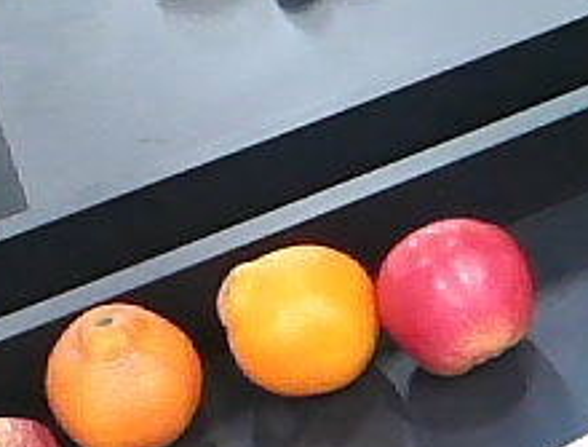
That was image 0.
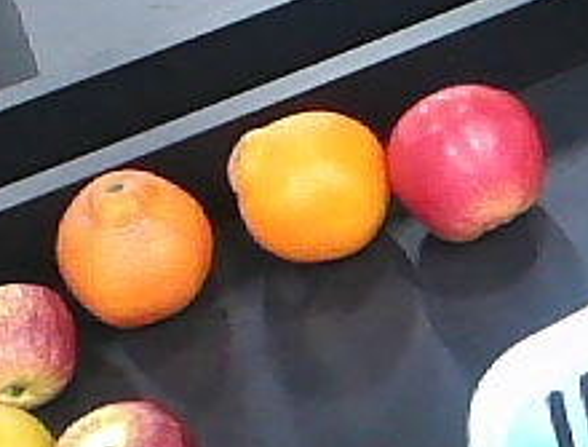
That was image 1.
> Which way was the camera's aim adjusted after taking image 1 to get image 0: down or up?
up
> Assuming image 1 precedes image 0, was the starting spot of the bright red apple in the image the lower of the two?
no
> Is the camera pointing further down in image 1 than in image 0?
yes
